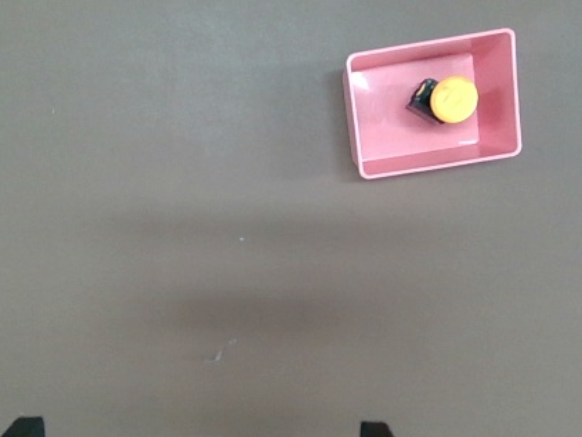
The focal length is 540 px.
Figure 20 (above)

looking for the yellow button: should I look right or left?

right

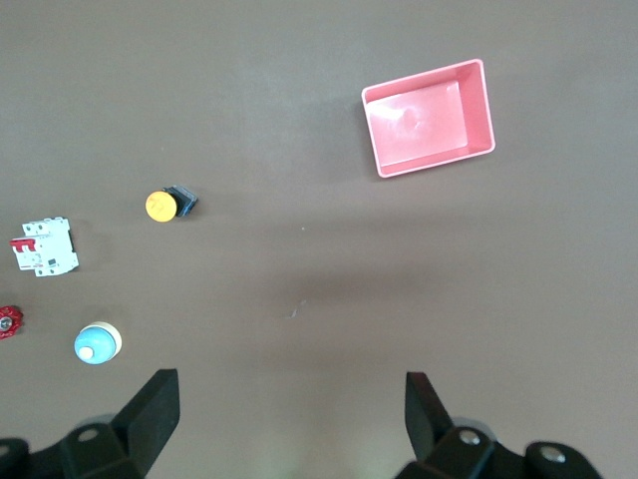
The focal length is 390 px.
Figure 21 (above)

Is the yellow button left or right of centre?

left

